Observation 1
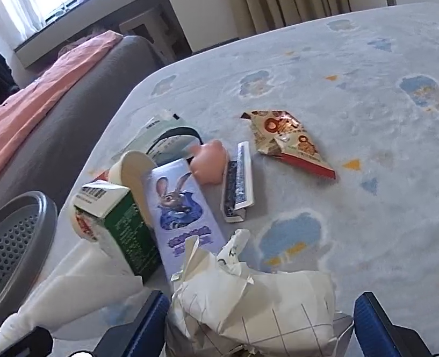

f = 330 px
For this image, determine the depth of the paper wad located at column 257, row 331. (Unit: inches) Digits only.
3.6
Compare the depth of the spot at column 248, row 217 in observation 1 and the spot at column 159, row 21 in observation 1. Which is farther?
spot at column 159, row 21 in observation 1
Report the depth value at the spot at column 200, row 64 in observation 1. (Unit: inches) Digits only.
23.9
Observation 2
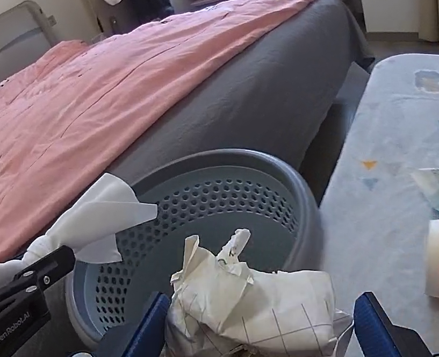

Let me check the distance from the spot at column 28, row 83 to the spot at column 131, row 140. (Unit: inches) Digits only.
64.2
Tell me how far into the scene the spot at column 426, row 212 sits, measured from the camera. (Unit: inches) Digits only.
9.6
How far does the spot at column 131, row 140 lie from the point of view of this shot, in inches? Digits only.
18.5
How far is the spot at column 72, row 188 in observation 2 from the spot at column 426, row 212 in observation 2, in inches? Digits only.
16.1
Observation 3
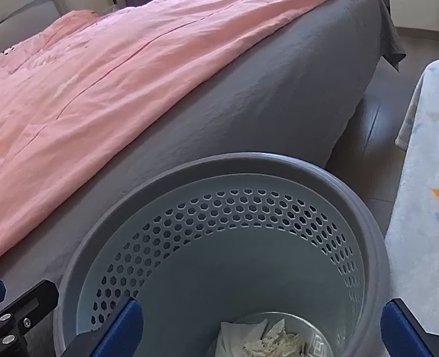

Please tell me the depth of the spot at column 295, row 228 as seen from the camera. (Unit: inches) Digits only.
12.8
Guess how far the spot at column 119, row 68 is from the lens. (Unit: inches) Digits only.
18.5
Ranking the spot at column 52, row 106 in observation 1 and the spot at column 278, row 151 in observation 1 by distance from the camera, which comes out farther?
spot at column 52, row 106 in observation 1
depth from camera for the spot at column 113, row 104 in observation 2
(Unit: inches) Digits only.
20.9
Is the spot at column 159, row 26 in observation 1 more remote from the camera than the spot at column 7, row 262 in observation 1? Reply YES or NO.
YES
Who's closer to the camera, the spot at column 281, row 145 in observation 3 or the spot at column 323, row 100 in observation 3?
spot at column 281, row 145 in observation 3
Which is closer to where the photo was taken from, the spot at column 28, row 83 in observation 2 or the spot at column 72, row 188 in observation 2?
spot at column 72, row 188 in observation 2
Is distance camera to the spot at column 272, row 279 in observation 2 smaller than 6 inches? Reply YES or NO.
YES
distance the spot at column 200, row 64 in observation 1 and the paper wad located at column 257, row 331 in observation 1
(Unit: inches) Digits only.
22.9
